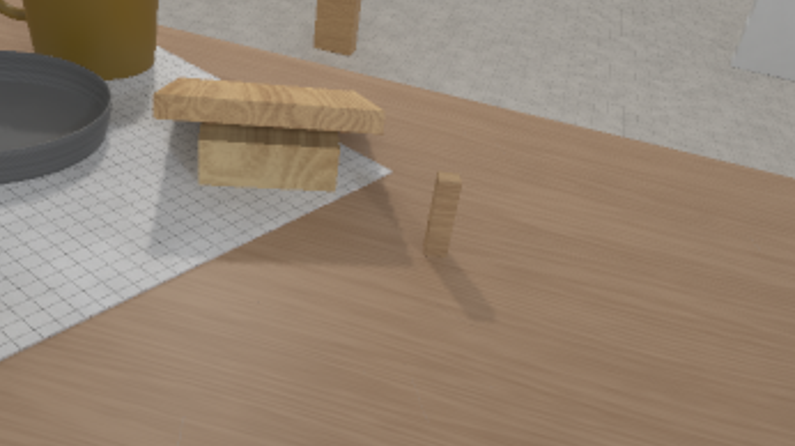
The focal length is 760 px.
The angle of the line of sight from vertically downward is 57 deg.
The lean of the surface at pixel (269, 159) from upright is 0 deg.
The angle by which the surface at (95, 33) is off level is 86 deg.
